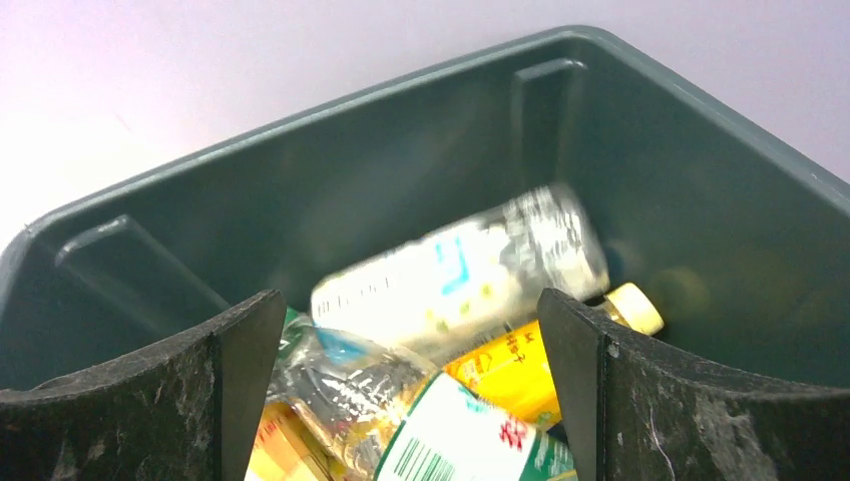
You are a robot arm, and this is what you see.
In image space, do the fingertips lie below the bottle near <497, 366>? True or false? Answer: False.
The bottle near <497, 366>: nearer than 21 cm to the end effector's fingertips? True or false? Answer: True.
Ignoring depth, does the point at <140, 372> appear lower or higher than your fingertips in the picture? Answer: Lower.
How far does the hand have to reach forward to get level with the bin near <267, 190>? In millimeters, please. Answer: 96
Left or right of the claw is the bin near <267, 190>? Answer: left
